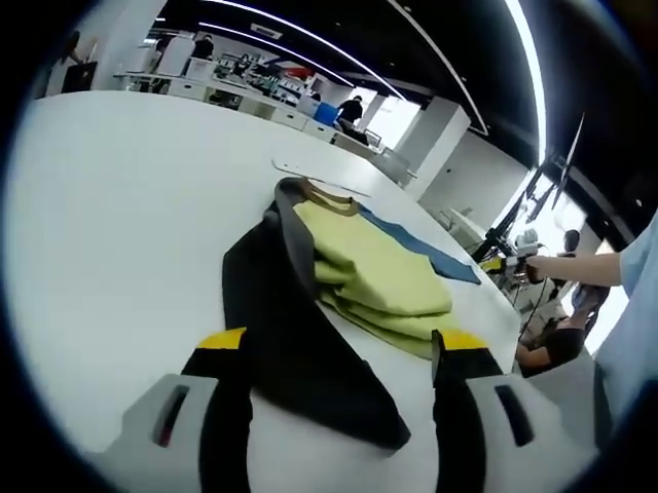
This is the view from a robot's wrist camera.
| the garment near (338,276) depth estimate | 0.196 meters |
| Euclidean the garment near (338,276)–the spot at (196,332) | 0.130 meters |
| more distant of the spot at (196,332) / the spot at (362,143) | the spot at (362,143) |
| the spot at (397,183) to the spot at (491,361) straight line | 2.965 meters |
